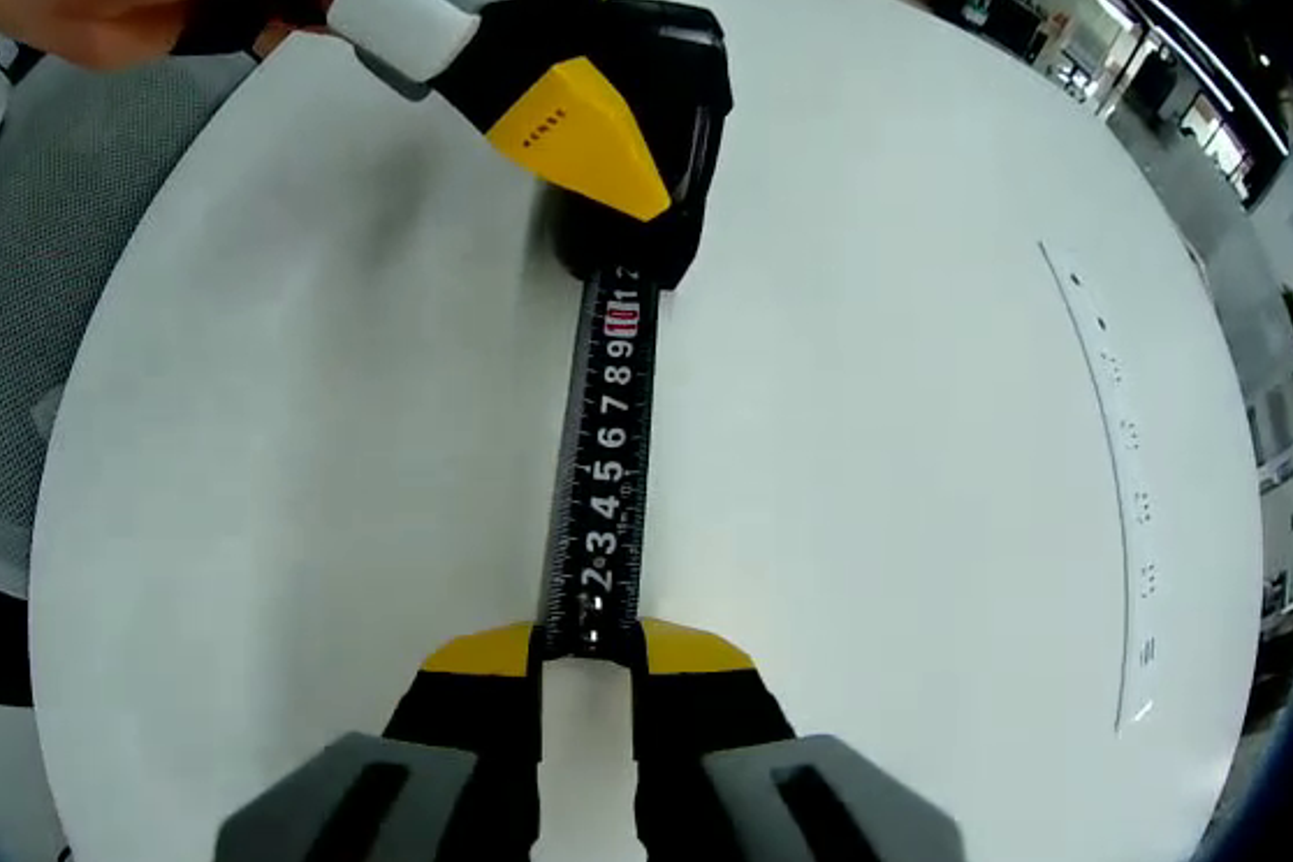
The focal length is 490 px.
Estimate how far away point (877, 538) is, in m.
0.14
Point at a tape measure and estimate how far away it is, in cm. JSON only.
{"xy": [592, 594], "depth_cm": 11.2}
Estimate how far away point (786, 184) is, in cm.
20.1
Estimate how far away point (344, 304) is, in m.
0.17
